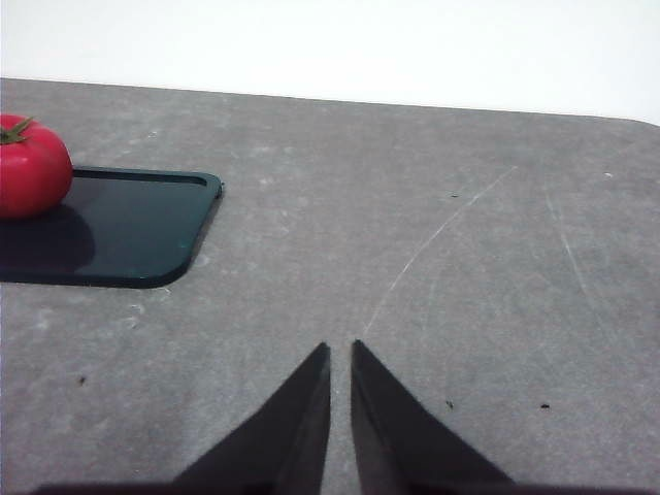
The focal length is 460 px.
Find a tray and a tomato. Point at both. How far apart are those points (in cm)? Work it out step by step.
Tray: at (125, 229), depth ≈ 36.1 cm
Tomato: at (35, 162), depth ≈ 33.6 cm
Difference across the image ≈ 7.1 cm
Depth difference = 36.1 - 33.6 = 2.5 cm
Distance = √(difference across the image² + depth difference²) = √(7.1² + 2.5²) = 7.5 cm
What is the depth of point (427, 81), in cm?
68.4
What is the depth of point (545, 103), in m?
0.704
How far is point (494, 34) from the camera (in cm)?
64.8
